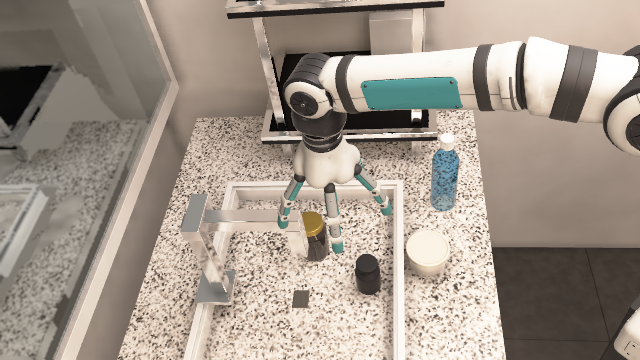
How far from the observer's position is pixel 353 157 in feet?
2.804

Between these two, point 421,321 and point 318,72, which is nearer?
point 318,72

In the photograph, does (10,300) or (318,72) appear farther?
(10,300)

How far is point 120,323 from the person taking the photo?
5.197 feet

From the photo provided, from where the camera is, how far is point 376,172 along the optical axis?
4.806 feet

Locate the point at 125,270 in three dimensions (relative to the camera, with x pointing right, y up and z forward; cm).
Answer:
(-55.4, -25.8, 161.6)

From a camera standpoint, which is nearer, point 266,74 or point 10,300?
point 10,300

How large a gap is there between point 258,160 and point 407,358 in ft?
2.213

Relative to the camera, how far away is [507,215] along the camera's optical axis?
2151 mm

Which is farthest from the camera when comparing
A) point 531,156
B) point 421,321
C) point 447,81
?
point 531,156

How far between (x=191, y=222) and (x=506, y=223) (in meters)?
1.499

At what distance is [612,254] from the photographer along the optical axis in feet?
7.306

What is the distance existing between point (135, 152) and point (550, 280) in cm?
160.3

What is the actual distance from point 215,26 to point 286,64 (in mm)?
228

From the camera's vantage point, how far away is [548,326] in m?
2.065

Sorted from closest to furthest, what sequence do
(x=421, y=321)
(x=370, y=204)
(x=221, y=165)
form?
(x=421, y=321) → (x=370, y=204) → (x=221, y=165)

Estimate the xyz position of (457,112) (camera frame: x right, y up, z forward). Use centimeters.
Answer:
(38.2, 18.7, 157.6)

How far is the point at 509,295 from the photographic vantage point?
2163mm

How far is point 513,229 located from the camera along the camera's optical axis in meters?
2.213

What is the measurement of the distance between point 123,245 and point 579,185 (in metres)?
1.526

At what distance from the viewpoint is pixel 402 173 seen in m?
1.452

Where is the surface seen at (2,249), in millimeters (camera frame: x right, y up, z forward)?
(-560, -123, 1000)

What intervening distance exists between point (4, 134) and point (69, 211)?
0.245m
